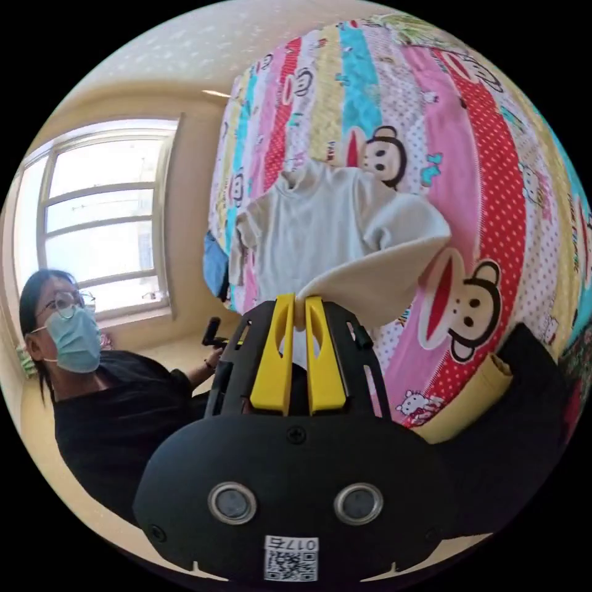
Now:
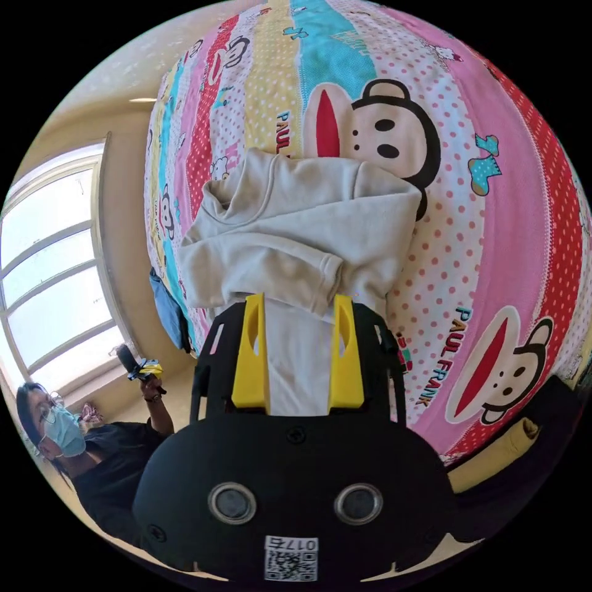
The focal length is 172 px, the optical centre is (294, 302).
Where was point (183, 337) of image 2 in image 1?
[223, 287]
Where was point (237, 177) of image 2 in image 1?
[302, 172]
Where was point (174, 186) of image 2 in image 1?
[250, 170]
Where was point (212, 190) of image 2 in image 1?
[285, 176]
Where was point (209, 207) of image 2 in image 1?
[281, 186]
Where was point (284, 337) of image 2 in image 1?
[311, 271]
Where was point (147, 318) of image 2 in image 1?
[187, 277]
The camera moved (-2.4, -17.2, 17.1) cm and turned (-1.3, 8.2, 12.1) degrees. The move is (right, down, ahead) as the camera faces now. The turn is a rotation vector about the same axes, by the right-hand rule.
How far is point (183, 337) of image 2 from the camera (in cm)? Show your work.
In image 1: (223, 287)
Lens distortion: too large to triangulate
Depth ≈ 71.4 cm
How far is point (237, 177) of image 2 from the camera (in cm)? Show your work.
In image 1: (302, 172)
Lens distortion: too large to triangulate
Depth ≈ 24.2 cm
